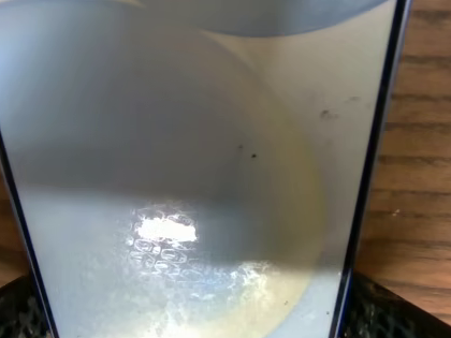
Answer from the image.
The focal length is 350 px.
the phone depth value ... 6.5 centimetres
gripper-frame vertical shift to the phone ... 5.7 centimetres up
